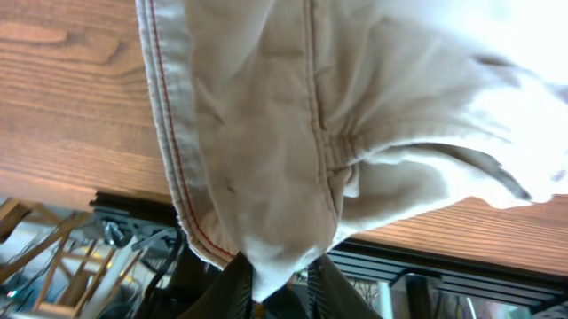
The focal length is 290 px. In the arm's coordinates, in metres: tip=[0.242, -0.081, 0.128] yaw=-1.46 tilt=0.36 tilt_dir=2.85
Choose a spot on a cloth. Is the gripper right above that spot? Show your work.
Cloth: at (353, 112)
Going straight down, the gripper lands at: (315, 67)
Gap right in the picture ≈ 0.028 m
Gap up in the picture ≈ -0.019 m
Picture right, in the arm's axes = (cos(yaw), sin(yaw)) = (cos(-1.46), sin(-1.46)) = (0.111, -0.994)
Picture up, in the arm's axes = (-sin(yaw), cos(yaw)) = (0.994, 0.111)
Move = gap right · picture right + gap up · picture up = 0.028 · (0.111, -0.994) + (-0.019) · (0.994, 0.111) = (-0.016, -0.030) m
Goal = tip + move = (0.242, -0.081) + (-0.016, -0.030) = (0.226, -0.111) m
Distance to move = √((-0.016)² + (-0.030)²) = 0.034 m
Lined up (within 0.02 m)? 0.034 ≥ 0.02, so no
